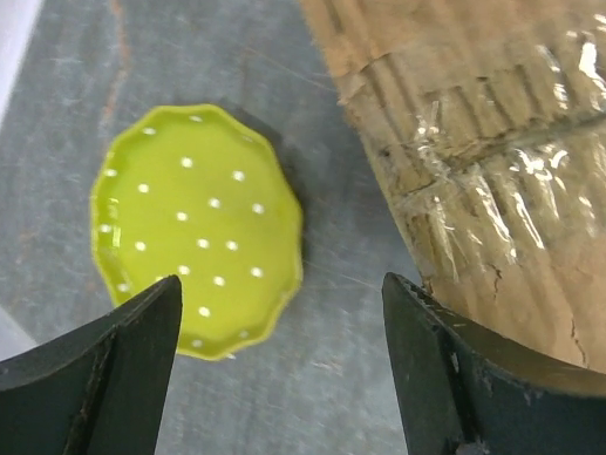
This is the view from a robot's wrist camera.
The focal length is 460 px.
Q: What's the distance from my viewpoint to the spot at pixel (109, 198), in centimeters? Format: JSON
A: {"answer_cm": 38.3}
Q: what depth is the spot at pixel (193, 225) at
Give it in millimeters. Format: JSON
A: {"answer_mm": 363}
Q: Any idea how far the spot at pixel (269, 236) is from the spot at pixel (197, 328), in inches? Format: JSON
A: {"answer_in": 4.0}
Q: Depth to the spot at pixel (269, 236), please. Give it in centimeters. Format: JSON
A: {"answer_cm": 33.8}
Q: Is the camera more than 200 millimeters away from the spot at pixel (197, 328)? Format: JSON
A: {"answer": true}
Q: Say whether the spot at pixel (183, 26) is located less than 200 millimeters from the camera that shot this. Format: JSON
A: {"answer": false}
